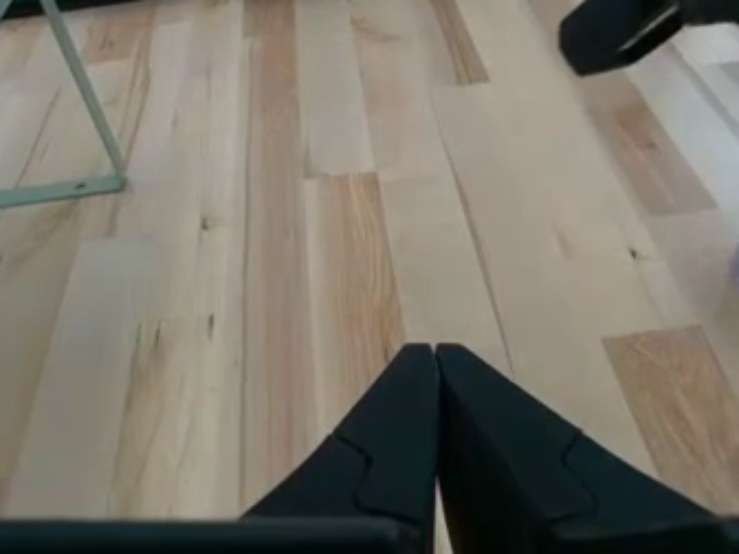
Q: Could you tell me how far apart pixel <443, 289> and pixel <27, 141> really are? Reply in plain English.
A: Just about 32.3 cm.
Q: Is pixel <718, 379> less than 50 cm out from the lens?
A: yes
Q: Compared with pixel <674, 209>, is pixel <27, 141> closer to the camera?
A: no
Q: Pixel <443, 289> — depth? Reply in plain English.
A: About 35.8 cm.
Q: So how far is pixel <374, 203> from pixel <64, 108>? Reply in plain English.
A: Straight line: 26.6 cm.
